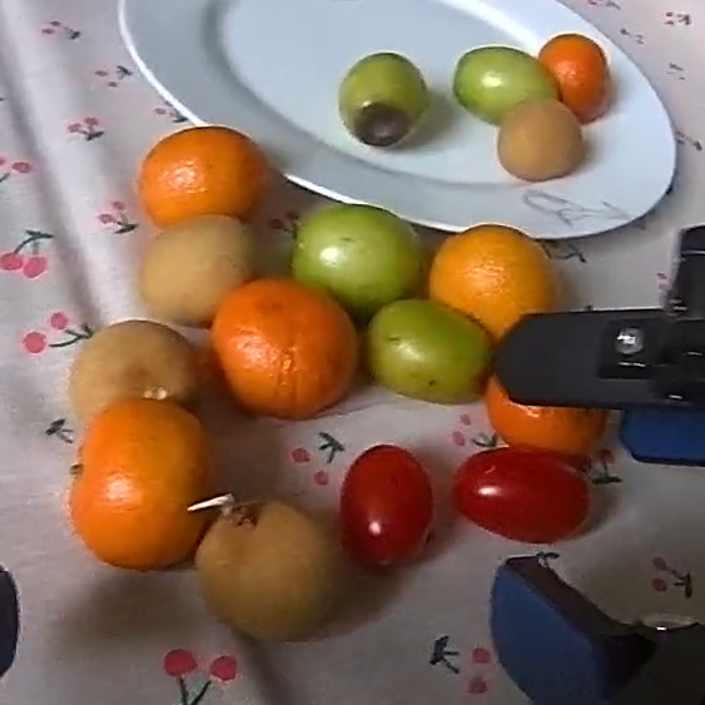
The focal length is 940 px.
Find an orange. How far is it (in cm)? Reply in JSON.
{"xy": [282, 341], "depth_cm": 20.2}
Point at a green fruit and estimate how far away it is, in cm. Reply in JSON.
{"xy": [352, 251], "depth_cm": 22.5}
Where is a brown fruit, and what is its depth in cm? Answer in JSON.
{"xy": [540, 143], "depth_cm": 27.7}
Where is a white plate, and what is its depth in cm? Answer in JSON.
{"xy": [241, 19], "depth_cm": 32.4}
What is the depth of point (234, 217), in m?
0.225
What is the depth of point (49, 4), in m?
0.315
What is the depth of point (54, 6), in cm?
31.5
